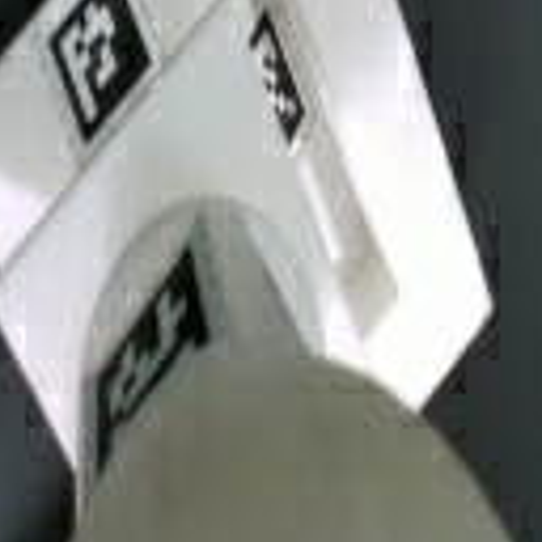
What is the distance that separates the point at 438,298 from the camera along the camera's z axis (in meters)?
0.186

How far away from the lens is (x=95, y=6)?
16.4 centimetres

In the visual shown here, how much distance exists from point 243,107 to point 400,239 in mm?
67

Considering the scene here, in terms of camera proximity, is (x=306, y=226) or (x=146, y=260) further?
(x=306, y=226)

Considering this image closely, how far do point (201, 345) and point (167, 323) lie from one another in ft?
0.038

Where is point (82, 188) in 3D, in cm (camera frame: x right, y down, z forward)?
(-3.6, -0.9, 12.4)

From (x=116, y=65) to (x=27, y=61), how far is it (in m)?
0.024

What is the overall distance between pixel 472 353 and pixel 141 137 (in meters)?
0.141

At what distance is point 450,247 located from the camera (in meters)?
0.183

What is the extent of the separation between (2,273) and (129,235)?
2.4 cm

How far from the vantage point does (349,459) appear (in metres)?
0.067

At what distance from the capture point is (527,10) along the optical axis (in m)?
0.209

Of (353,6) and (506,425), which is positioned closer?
(353,6)

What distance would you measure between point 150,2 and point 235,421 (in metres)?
0.107

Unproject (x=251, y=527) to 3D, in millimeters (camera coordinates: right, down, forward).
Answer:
(-2, 13, 62)

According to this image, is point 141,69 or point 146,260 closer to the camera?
point 146,260

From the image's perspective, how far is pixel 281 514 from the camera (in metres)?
0.063

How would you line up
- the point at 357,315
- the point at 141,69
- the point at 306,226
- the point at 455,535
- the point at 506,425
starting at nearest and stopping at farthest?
1. the point at 455,535
2. the point at 306,226
3. the point at 141,69
4. the point at 357,315
5. the point at 506,425

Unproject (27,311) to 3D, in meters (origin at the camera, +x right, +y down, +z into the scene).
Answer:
(-0.046, 0.004, 0.126)

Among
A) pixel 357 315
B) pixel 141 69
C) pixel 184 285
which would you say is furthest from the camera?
pixel 357 315

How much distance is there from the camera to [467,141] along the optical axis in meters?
0.212

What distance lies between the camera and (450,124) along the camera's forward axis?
209mm

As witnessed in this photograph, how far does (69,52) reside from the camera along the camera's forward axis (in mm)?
164
